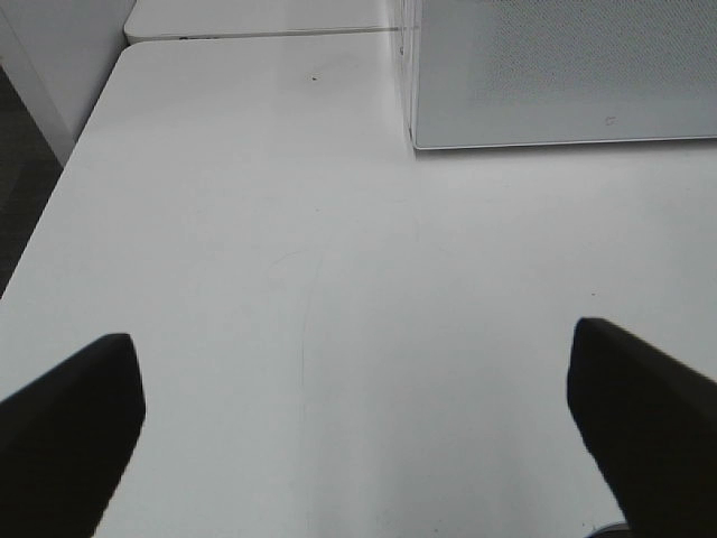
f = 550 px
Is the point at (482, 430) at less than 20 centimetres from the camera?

No

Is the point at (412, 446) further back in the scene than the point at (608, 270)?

No

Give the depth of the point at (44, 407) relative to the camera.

~8.8 centimetres

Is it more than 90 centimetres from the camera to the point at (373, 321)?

No

